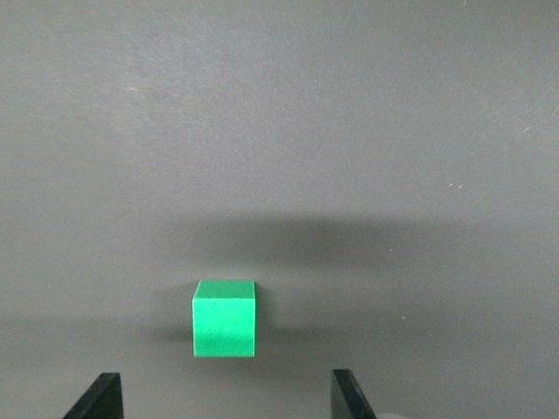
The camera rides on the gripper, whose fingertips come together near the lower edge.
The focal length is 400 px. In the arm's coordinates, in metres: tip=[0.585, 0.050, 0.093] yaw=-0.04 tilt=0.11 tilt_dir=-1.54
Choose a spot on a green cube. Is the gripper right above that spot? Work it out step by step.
Green cube: pixel (223, 302)
Going straight down, the gripper lands at: (233, 344)
Error right in the image ≈ -0.005 m
Error up in the image ≈ 0.024 m
Image right, in the arm's axes = (cos(yaw), sin(yaw)) = (cos(-0.04), sin(-0.04)) = (0.999, -0.040)
Image up, in the arm's axes = (-sin(yaw), cos(yaw)) = (0.040, 0.999)
Move = error right * image right + error up * image up = -0.005 * (0.999, -0.040) + 0.024 * (0.040, 0.999) = (-0.004, 0.024) m
Target = tip + move = (0.585, 0.050) + (-0.004, 0.024) = (0.581, 0.074) m
Length of the move = sqrt((-0.004)^2 + 0.024^2) = 0.024 m
Lined up (within 0.02 m)? 0.024 >= 0.02, so no
